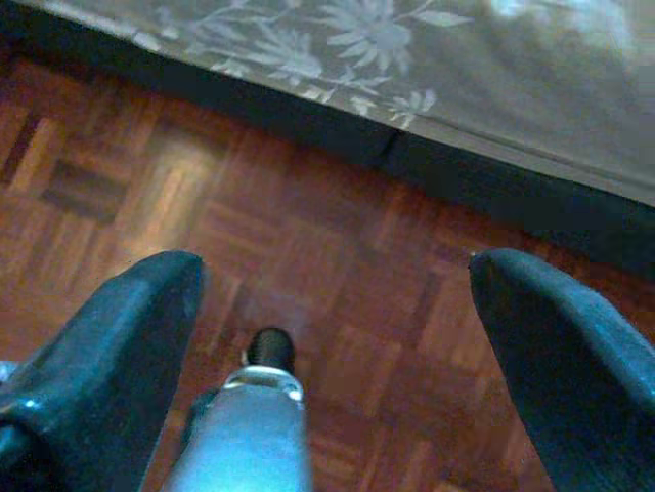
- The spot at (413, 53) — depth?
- ~13.5 in
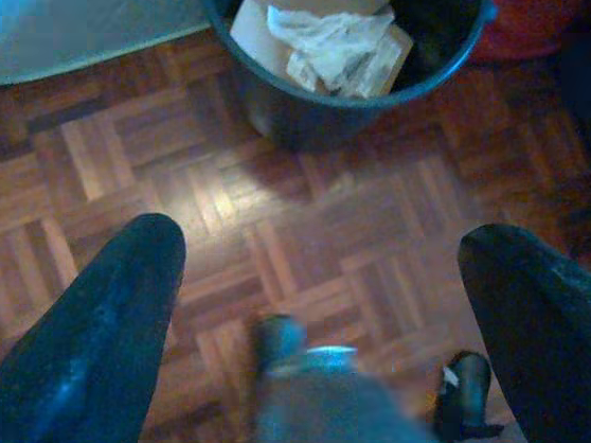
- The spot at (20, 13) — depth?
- ~17.3 in
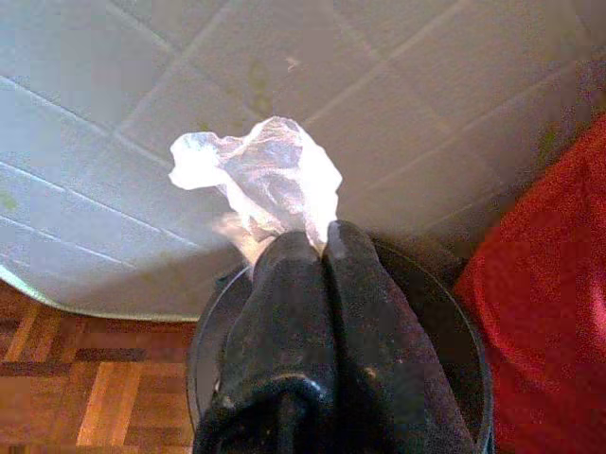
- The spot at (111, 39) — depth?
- ~8.8 in
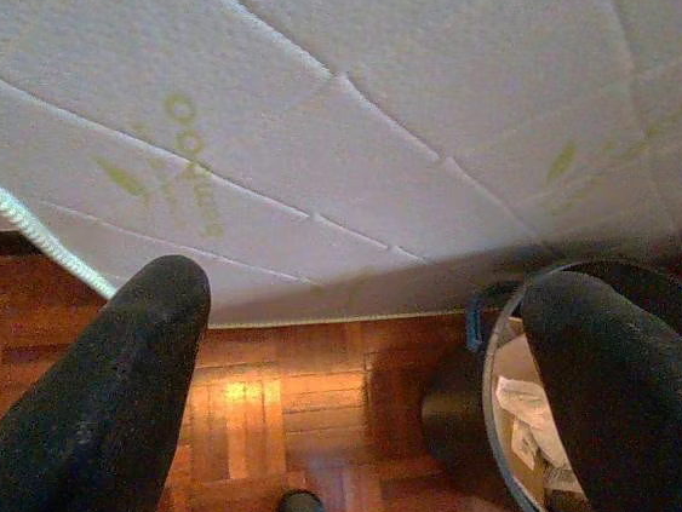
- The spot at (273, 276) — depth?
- ~16.9 in
